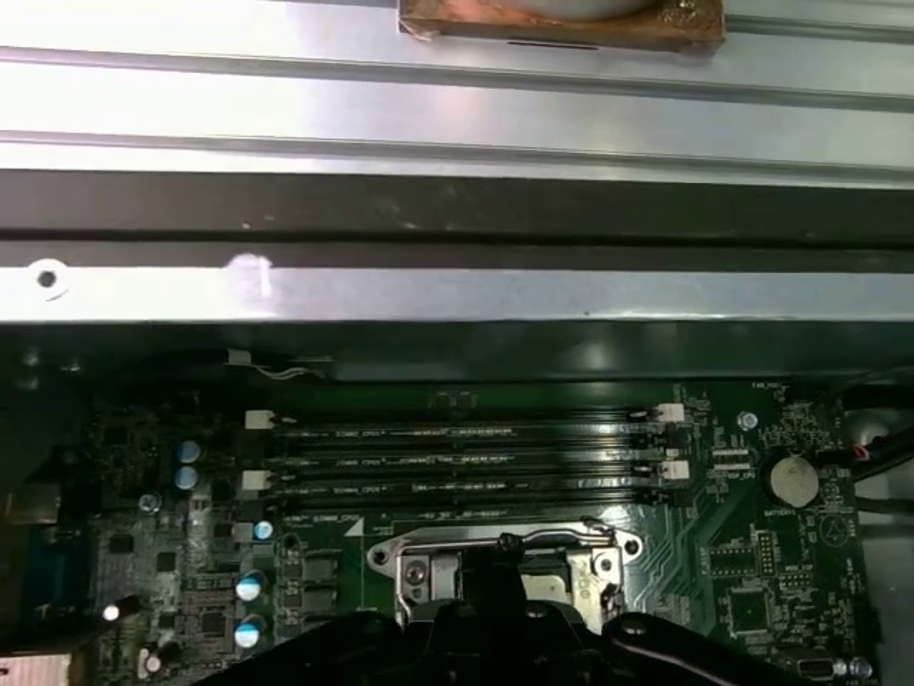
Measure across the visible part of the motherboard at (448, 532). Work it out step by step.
True size ~ 29.6 cm
Edge pixels: (85, 533), (859, 532)
Size in the image = sqrt((859 - 85)**2 + (533 - 532)**2) = 774 px
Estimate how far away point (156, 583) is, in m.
0.198
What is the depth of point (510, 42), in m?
0.269
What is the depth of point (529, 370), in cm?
20.3
